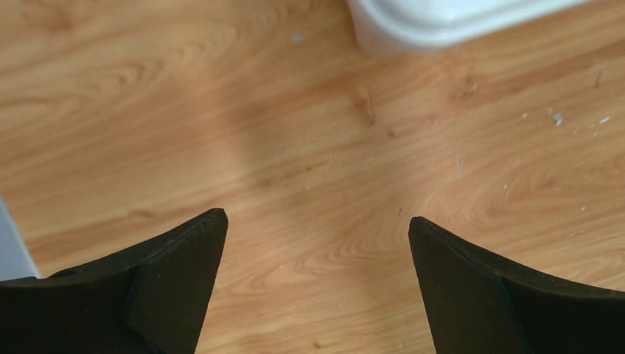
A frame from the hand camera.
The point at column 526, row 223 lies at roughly 286mm from the camera.
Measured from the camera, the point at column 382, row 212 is 282mm away.
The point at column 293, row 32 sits 258mm from the camera.
